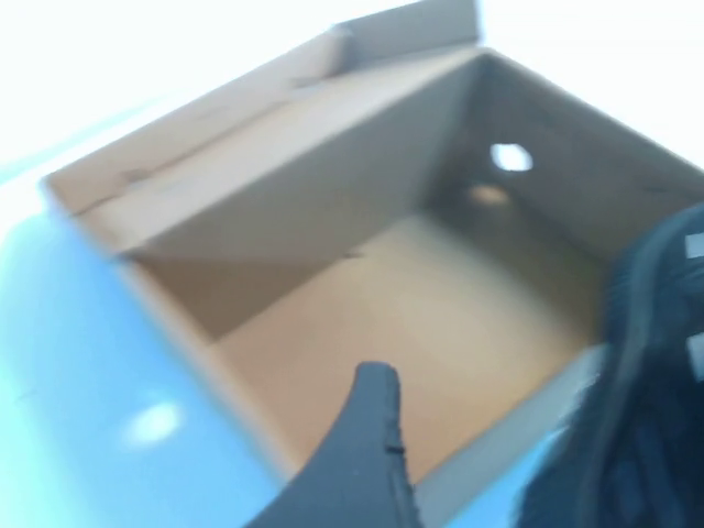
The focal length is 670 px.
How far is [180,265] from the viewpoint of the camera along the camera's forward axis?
43.6cm

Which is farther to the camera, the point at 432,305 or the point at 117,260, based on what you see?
the point at 432,305

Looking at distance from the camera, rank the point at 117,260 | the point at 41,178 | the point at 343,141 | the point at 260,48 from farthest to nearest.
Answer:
the point at 260,48 > the point at 41,178 > the point at 343,141 > the point at 117,260

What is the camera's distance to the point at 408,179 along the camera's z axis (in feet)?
1.756

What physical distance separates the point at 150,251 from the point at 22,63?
277mm

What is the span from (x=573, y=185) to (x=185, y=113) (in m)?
0.336

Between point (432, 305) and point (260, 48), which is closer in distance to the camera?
point (432, 305)

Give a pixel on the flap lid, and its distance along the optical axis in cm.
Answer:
(331, 67), 65.1 cm

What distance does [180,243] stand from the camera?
1.398 feet

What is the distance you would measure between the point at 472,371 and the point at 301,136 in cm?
20.7

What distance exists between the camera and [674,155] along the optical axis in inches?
16.25

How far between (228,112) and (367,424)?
0.565m

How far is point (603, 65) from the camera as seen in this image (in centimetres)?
67.0

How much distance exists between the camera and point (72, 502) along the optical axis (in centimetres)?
44.7

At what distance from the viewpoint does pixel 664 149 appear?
0.417 metres

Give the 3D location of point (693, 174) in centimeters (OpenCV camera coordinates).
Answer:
(20.9, -6.3, 40.8)

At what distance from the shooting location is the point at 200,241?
43.5 cm

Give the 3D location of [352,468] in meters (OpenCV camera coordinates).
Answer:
(0.001, 0.023, 0.081)
